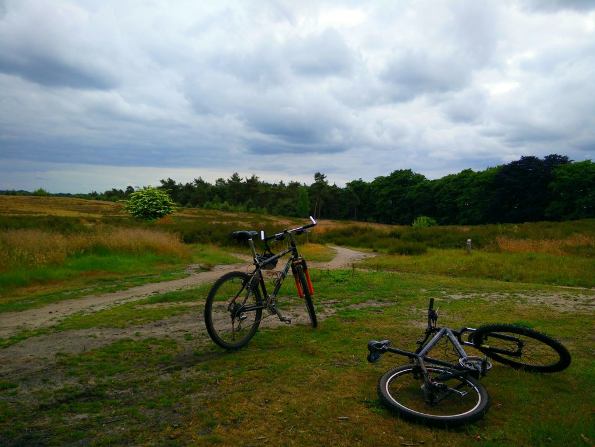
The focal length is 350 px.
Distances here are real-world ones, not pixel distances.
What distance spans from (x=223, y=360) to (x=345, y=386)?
1476mm

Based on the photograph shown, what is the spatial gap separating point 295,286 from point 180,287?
305cm

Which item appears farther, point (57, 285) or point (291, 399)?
point (57, 285)

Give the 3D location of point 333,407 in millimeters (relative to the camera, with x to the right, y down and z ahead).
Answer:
(307, 1550, 2947)

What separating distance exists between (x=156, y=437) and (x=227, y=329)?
197 centimetres

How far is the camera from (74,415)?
2.79m

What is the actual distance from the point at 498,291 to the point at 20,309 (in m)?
10.5

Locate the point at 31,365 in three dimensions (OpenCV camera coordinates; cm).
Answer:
(-286, 152, 375)

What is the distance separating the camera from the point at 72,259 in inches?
464

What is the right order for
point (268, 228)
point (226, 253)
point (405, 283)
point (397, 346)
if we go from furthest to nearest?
point (268, 228) > point (226, 253) > point (405, 283) > point (397, 346)

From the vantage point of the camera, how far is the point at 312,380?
11.3ft

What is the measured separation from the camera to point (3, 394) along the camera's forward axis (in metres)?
3.10

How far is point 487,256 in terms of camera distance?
15.8 m

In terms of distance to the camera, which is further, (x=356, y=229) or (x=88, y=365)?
(x=356, y=229)

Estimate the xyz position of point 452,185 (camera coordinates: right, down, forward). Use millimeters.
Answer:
(31821, -7821, 71625)

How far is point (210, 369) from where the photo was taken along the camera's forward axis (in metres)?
3.76

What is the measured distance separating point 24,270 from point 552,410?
40.1 ft

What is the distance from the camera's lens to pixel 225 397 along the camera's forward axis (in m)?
3.11

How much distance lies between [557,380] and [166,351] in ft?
13.8

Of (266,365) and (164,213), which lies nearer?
(266,365)

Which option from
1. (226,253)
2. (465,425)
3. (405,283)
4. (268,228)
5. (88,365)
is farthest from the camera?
(268,228)

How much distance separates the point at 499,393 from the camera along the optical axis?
3197 millimetres

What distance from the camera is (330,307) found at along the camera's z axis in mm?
6695
